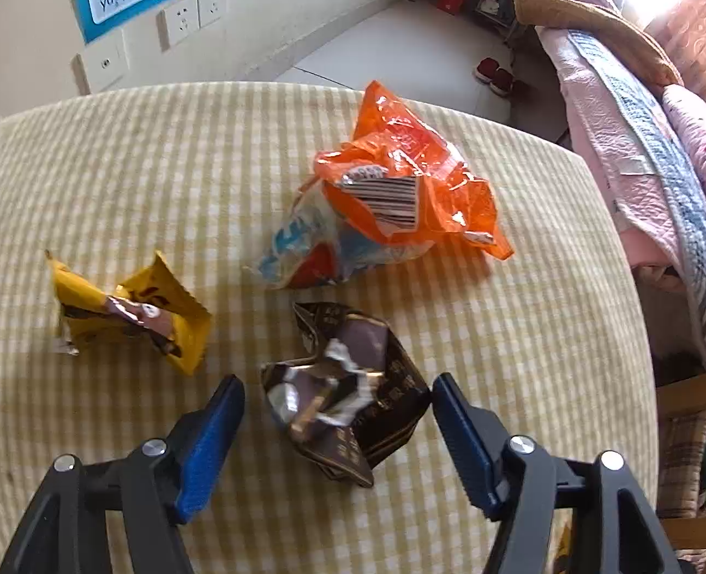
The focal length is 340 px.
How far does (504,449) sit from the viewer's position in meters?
0.073

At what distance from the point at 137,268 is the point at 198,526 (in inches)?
4.46

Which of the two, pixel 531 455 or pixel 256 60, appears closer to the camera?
pixel 531 455

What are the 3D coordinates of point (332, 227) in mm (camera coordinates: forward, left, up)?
(106, 6, 19)

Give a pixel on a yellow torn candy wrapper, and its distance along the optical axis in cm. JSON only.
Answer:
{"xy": [129, 311], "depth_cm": 9.1}

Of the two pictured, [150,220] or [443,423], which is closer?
[443,423]

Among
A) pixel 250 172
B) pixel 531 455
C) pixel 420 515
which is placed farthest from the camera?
pixel 250 172

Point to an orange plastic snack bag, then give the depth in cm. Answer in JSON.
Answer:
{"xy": [396, 208], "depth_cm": 9.7}

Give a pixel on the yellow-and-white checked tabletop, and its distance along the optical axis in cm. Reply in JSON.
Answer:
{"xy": [532, 300], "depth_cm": 17.3}

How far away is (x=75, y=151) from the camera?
5.54 inches

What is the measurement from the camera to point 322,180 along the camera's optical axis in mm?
104

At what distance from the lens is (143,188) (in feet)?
0.470

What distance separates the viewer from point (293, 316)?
139 mm

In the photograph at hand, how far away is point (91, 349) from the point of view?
110 millimetres

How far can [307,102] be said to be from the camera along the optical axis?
18.9 cm

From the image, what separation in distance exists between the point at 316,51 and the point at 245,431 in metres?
1.211

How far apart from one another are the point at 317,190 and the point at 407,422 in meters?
0.084

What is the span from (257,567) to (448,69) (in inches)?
58.64

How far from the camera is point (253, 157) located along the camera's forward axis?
165mm

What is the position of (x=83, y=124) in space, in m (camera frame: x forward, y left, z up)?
(0.148, 0.176, 0.109)
